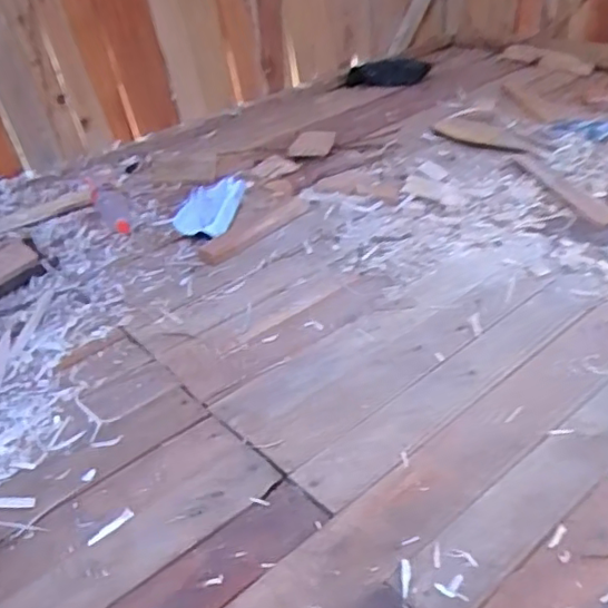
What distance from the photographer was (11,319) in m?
1.170

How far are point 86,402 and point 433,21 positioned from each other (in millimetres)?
1826

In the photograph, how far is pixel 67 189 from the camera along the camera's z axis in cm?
157.5

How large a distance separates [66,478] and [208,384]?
0.251 metres

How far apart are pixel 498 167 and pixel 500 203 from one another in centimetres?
17.8

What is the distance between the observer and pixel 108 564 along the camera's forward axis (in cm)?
75.8

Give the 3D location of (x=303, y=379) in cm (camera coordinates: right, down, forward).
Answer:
(-0.1, 11.8, 102.6)

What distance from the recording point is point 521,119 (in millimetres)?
1743

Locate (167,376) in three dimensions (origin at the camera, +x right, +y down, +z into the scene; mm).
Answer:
(-218, 117, 1045)

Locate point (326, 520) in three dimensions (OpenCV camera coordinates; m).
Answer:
(0.028, 0.270, 0.802)

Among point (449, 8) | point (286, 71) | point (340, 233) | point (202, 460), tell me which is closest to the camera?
point (202, 460)

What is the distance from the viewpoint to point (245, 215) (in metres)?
1.445

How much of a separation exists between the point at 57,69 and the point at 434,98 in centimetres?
101.0

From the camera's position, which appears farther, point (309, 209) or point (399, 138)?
point (399, 138)

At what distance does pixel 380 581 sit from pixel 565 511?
24.6 cm

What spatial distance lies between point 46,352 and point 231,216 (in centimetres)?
51.9

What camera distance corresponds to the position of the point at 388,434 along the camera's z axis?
913mm

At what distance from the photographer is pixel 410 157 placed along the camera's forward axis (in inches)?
63.44

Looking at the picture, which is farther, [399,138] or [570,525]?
[399,138]

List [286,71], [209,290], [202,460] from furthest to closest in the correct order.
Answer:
1. [286,71]
2. [209,290]
3. [202,460]

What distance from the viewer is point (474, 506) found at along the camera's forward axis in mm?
800

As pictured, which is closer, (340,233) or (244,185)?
(340,233)

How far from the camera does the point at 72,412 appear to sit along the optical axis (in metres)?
0.988
